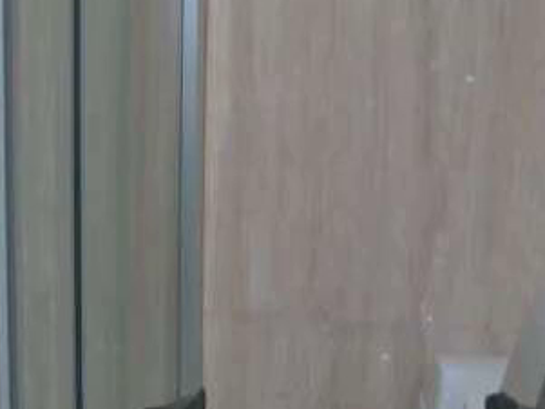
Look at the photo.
Input: Straight-line distance, the spot at pixel (404, 165) to the spot at pixel (297, 29)?
(A) 0.028 meters
(B) 0.057 meters
(C) 0.240 meters
(D) 0.117 meters
Output: C
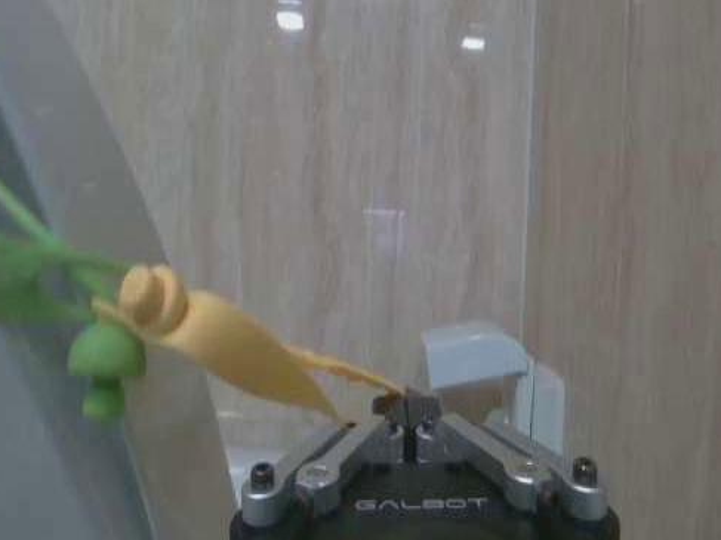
Input: Straight-line distance, the spot at pixel (268, 228) to the spot at pixel (322, 151)?
(A) 0.059 meters
(B) 0.102 meters
Output: B
